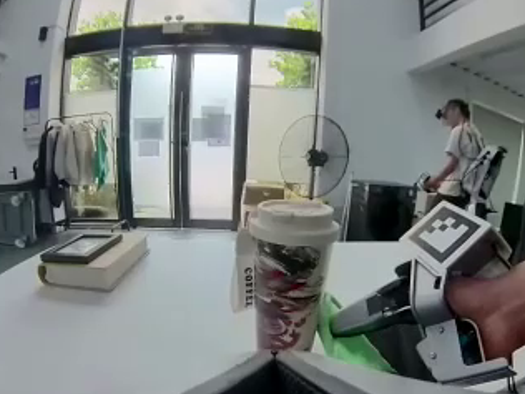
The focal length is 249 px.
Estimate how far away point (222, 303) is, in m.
0.41
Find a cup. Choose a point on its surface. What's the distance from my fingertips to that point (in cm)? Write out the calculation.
Where the fingertips would meet: pixel (287, 341), depth ≈ 11.0 cm
Cup: pixel (289, 278), depth ≈ 22.6 cm
Forward = object depth - fingertip depth = 22.6 - 11.0 = 11.6 cm
Right of the fingertips ≈ 1.0 cm
Down from the fingertips ≈ -0.6 cm
Straight-line distance = √(forward² + right² + down²) = √(11.6² + 1.0² + (-0.6)²) = 11.7 cm
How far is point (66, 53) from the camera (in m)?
2.54
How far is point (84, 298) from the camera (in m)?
0.37
